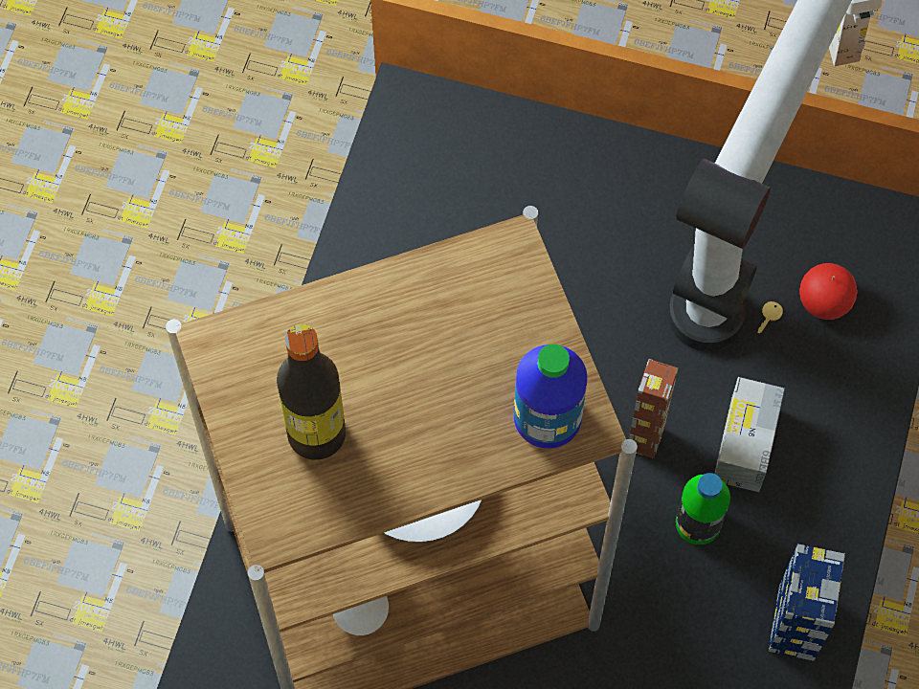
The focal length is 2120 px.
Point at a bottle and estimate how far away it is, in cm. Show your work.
Location: (703, 508)
Opposite edges: (681, 502), (725, 515)
Size in pixels = sqrt((725 - 681)**2 + (515 - 502)**2) = 46 px
Physical size ~ 5.8 cm
Depth = focal length * physical size / size in pixels = 2120 * 5.8 / 46 = 267.3 cm
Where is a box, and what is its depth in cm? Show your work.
Location: (749, 433)
Opposite edges: (737, 486), (761, 383)
Size in pixels = sqrt((761 - 737)**2 + (486 - 383)**2) = 106 px
Physical size ~ 13.9 cm
Depth = focal length * physical size / size in pixels = 2120 * 13.9 / 106 = 278.0 cm
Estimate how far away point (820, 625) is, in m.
2.576
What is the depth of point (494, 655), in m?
2.700
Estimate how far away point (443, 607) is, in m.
2.514
